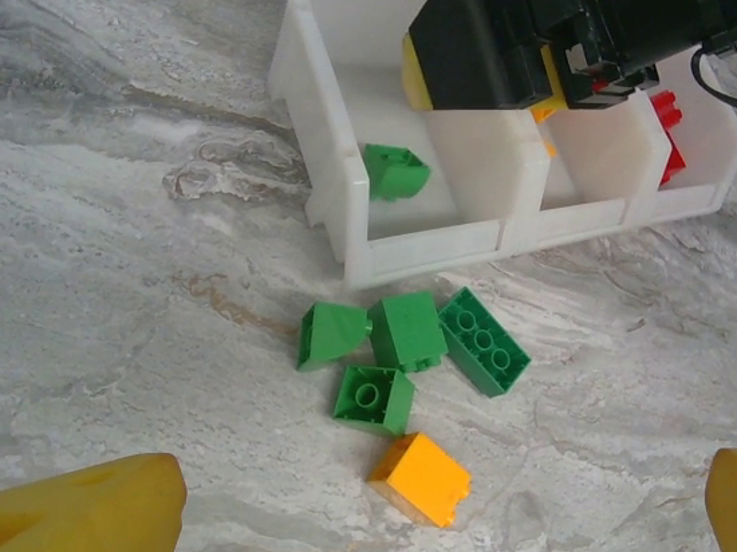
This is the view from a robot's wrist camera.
TCP to the orange brick along tool axis: 5.2 inches
the orange brick sideways distance from gripper: 0.4 inches left
